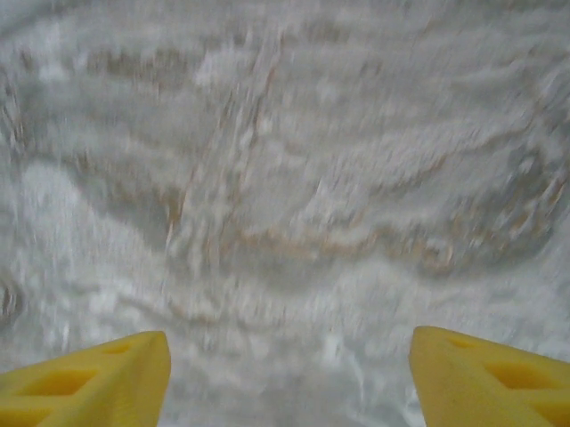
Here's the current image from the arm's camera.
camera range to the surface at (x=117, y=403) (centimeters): 6.8
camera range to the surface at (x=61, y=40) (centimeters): 33.6
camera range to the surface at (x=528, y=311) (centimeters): 19.1
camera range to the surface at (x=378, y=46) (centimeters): 25.3
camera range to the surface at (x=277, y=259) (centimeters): 23.3
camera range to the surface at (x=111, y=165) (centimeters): 28.5
